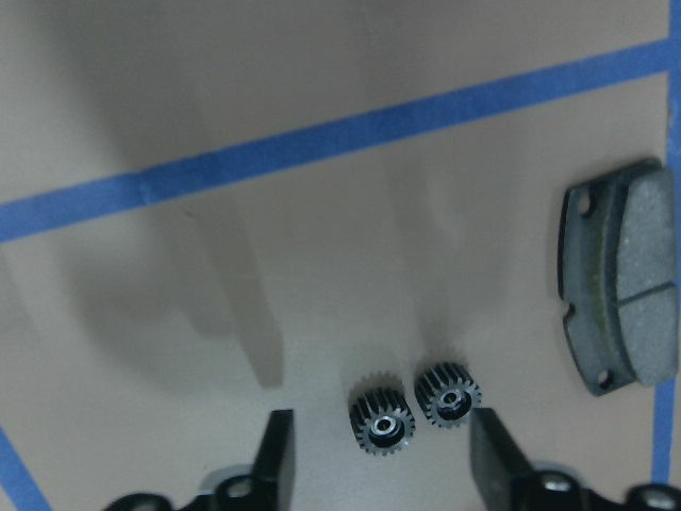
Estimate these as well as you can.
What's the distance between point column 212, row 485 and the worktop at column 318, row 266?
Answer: 0.090 meters
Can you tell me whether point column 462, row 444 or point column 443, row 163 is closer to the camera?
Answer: point column 443, row 163
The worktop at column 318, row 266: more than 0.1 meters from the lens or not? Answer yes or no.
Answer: yes
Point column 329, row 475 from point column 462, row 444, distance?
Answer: 0.054 meters
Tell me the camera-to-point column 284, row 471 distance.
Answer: 0.128 meters
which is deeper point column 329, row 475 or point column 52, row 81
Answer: point column 329, row 475
